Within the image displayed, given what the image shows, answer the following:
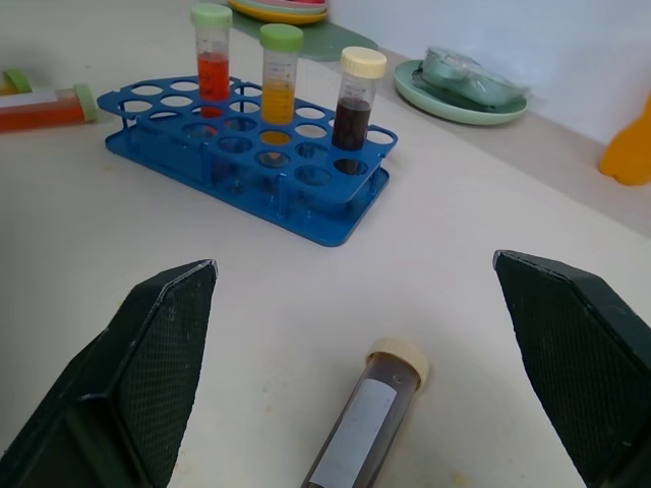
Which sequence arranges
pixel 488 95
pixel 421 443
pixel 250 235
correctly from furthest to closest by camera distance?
pixel 488 95
pixel 250 235
pixel 421 443

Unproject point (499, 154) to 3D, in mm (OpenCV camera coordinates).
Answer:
(212, -107, 472)

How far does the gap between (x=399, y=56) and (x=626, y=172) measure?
407 millimetres

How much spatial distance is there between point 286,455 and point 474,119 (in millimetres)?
462

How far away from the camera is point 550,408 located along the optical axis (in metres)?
0.08

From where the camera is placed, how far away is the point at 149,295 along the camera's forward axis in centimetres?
7.2

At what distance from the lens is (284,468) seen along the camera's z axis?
0.18 m

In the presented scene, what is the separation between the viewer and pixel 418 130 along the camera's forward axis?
1.599 ft

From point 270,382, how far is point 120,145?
0.27 meters

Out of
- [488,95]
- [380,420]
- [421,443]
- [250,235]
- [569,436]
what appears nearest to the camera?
[569,436]

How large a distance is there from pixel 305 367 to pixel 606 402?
17.6 cm

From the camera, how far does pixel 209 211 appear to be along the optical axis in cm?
31.5

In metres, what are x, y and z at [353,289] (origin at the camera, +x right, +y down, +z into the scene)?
(0.023, 0.031, 0.275)

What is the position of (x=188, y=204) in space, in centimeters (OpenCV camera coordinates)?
(-10.4, -3.1, 31.9)

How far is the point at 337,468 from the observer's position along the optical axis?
16.2 centimetres

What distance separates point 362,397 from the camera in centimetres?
18.6

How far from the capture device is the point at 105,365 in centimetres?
5.8

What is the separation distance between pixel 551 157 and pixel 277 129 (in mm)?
350

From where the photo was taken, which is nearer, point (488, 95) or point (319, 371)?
point (319, 371)

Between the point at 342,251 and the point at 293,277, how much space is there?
4.6 cm

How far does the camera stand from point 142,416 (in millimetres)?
62

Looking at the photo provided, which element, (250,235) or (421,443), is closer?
(421,443)

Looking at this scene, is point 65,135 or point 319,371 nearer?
point 319,371
